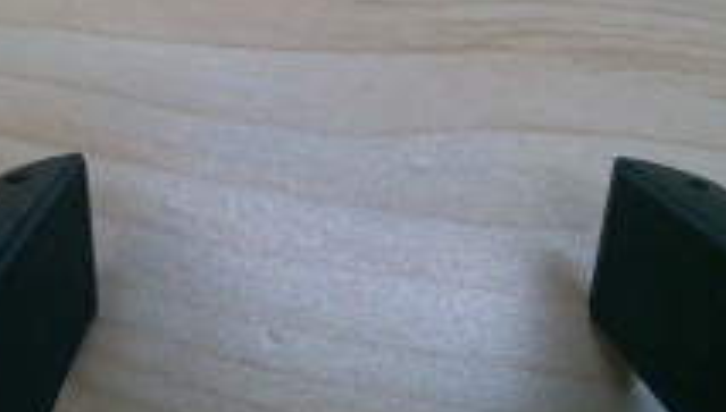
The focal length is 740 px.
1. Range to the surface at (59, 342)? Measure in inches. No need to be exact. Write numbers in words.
three inches
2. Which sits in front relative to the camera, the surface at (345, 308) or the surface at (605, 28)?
the surface at (345, 308)
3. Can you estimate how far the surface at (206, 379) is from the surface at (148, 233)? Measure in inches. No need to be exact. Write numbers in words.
one inch
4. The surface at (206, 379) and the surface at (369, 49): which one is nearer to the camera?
the surface at (206, 379)
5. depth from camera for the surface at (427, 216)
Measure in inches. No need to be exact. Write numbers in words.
four inches
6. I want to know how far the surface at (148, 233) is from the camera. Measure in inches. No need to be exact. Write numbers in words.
four inches
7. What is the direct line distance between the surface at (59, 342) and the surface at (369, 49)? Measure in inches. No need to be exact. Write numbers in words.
three inches
